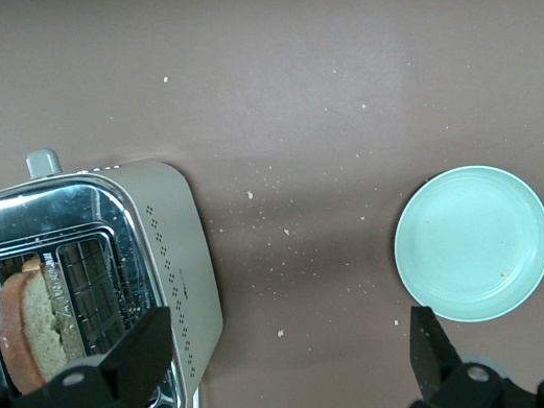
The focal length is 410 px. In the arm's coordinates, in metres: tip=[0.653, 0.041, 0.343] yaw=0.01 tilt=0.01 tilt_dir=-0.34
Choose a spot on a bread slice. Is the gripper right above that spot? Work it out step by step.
Bread slice: at (29, 339)
Spot straight below the gripper: (307, 186)
Gap right in the picture ≈ -0.205 m
Gap up in the picture ≈ -0.079 m
Picture right, in the arm's axes = (cos(yaw), sin(yaw)) = (cos(0.01), sin(0.01)) = (1.000, 0.010)
Picture up, in the arm's axes = (-sin(yaw), cos(yaw)) = (-0.010, 1.000)
Move = gap right × picture right + gap up × picture up = -0.205 × (1.000, 0.010) + (-0.079) × (-0.010, 1.000) = (-0.204, -0.081) m
Target = tip + move = (0.653, 0.041) + (-0.204, -0.081) = (0.449, -0.040) m
Distance to move = √((-0.204)² + (-0.081)²) = 0.219 m
Lined up (within 0.02 m)? 0.219 ≥ 0.02, so no
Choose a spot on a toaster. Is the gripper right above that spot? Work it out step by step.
Toaster: at (116, 235)
Spot straight below the gripper: (307, 186)
Gap right in the picture ≈ -0.153 m
Gap up in the picture ≈ -0.009 m
Picture right, in the arm's axes = (cos(yaw), sin(yaw)) = (cos(0.01), sin(0.01)) = (1.000, 0.010)
Picture up, in the arm's axes = (-sin(yaw), cos(yaw)) = (-0.010, 1.000)
Move = gap right × picture right + gap up × picture up = -0.153 × (1.000, 0.010) + (-0.009) × (-0.010, 1.000) = (-0.153, -0.011) m
Target = tip + move = (0.653, 0.041) + (-0.153, -0.011) = (0.500, 0.030) m
Distance to move = √((-0.153)² + (-0.011)²) = 0.153 m
Lined up (within 0.02 m)? 0.153 ≥ 0.02, so no
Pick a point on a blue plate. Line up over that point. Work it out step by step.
Blue plate: at (473, 235)
Spot straight below the gripper: (307, 186)
Gap right in the picture ≈ 0.213 m
Gap up in the picture ≈ -0.067 m
Picture right, in the arm's axes = (cos(yaw), sin(yaw)) = (cos(0.01), sin(0.01)) = (1.000, 0.010)
Picture up, in the arm's axes = (-sin(yaw), cos(yaw)) = (-0.010, 1.000)
Move = gap right × picture right + gap up × picture up = 0.213 × (1.000, 0.010) + (-0.067) × (-0.010, 1.000) = (0.214, -0.065) m
Target = tip + move = (0.653, 0.041) + (0.214, -0.065) = (0.867, -0.024) m
Distance to move = √(0.214² + (-0.065)²) = 0.224 m
Lined up before the move (within 0.02 m)? 0.224 ≥ 0.02, so no
